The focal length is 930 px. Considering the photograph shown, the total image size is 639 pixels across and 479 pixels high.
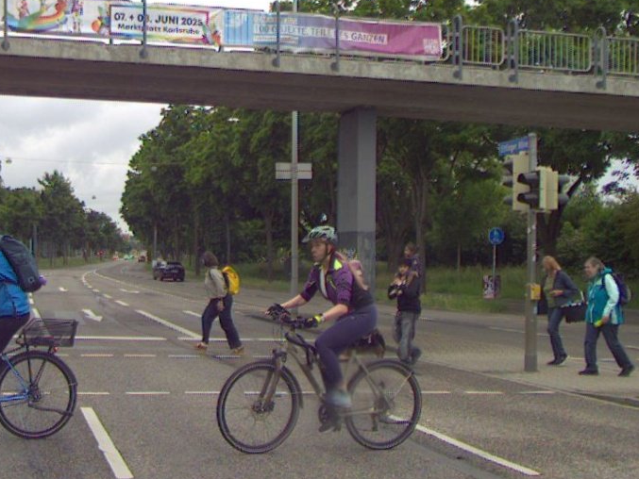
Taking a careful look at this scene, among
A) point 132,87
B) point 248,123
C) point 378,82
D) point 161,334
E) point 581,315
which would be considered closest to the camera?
point 581,315

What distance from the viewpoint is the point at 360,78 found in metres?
21.6

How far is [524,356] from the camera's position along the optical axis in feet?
48.0

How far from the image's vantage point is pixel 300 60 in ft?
66.1

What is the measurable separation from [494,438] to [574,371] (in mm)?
5587

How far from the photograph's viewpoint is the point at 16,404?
7.29 metres

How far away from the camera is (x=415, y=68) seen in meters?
21.1

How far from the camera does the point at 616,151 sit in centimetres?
3289

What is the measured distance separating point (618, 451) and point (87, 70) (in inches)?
568

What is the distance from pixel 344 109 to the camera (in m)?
22.4

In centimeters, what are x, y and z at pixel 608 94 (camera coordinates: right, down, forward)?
(648, -324, 2390)

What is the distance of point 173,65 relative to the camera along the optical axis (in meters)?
19.8

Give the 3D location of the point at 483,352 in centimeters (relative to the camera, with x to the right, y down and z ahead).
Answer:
(249, 173, 1571)

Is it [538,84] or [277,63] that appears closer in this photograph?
[277,63]

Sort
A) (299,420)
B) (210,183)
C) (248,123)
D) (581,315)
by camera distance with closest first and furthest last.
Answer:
1. (299,420)
2. (581,315)
3. (248,123)
4. (210,183)

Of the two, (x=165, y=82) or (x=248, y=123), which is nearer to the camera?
(x=165, y=82)

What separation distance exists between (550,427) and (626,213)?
43720 millimetres

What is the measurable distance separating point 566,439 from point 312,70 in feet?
44.1

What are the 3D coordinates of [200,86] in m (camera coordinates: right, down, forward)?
(-2.65, -3.27, 20.60)

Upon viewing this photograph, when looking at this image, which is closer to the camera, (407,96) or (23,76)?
(23,76)

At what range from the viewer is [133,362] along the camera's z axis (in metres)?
12.4

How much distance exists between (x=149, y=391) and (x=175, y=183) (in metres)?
67.2

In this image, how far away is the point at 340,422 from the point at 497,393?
3.80 meters
